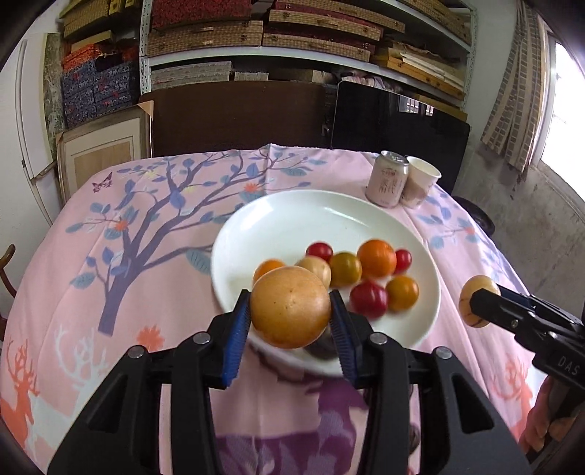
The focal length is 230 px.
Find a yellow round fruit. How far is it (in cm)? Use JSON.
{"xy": [289, 299], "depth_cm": 10.1}
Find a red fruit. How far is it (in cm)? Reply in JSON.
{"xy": [368, 299], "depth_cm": 18.7}
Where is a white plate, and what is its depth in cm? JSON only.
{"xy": [277, 225], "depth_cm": 29.2}
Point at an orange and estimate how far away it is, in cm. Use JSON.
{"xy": [376, 256], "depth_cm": 22.6}
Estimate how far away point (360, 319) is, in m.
0.092
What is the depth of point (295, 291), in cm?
10.3
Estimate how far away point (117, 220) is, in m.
0.287
